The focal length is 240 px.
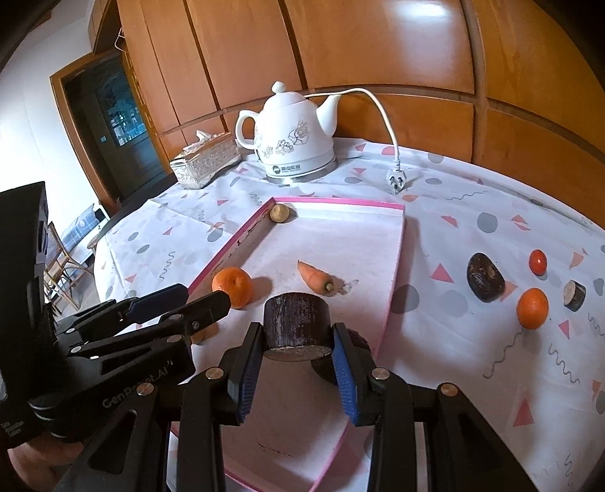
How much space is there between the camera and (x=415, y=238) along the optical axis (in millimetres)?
257

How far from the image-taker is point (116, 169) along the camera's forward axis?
3055 millimetres

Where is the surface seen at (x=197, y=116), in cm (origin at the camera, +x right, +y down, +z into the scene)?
(-42.2, -54.3, 79.6)

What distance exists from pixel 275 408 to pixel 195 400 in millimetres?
114

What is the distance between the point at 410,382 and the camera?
0.461 feet

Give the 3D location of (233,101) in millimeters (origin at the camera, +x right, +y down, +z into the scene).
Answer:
(-215, -471, 638)

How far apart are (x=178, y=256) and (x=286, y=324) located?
30.3cm

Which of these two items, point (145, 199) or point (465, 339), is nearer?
point (465, 339)

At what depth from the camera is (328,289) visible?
210mm

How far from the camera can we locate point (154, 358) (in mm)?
72

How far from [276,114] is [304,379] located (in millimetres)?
405

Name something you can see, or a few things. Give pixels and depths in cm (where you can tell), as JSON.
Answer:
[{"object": "pink-rimmed tray", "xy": [389, 281]}, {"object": "patterned cloth", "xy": [447, 212], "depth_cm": 27.8}, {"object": "short dark cylinder", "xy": [296, 324], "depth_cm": 10.4}, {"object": "little dark stub", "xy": [574, 295]}, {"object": "small red fruit", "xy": [538, 261]}]

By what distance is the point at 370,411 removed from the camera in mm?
61

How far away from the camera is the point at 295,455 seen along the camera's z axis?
11.4cm

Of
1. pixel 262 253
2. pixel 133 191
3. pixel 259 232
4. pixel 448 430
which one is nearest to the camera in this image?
pixel 448 430

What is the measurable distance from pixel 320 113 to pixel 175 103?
33.90 inches

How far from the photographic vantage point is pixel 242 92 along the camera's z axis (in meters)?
0.59

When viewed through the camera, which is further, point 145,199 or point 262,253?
point 145,199
